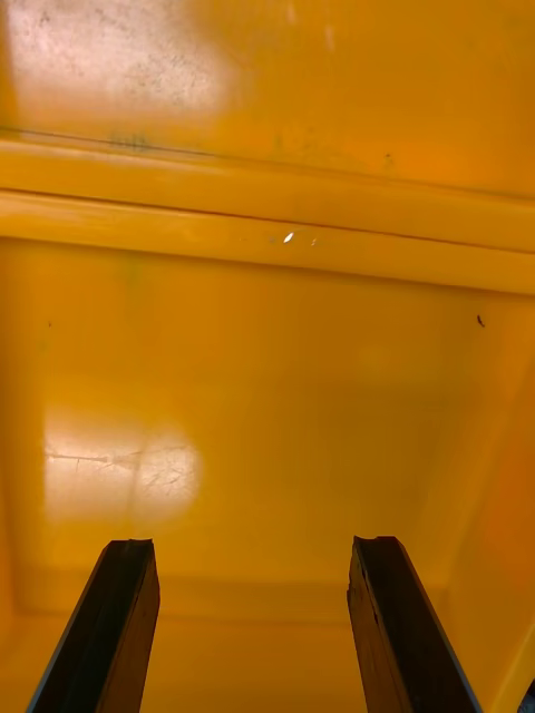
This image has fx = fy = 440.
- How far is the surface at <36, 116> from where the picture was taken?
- 7.6 in
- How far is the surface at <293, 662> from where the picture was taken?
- 11.9 in
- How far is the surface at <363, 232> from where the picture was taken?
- 6.0 in
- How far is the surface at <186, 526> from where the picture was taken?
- 11.1 in
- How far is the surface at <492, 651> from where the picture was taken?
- 10.3 in
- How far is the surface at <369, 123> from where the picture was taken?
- 7.8 in
